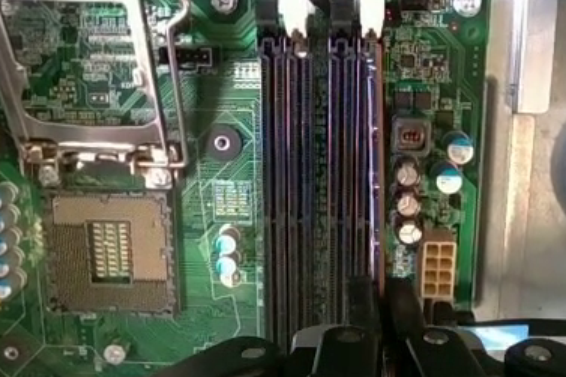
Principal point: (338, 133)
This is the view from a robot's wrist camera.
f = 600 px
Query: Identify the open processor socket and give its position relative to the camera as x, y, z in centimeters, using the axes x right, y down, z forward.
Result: (-7.6, 3.7, 19.2)
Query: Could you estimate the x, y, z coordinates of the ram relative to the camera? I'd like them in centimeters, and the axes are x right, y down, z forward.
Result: (1.3, 2.5, 17.4)
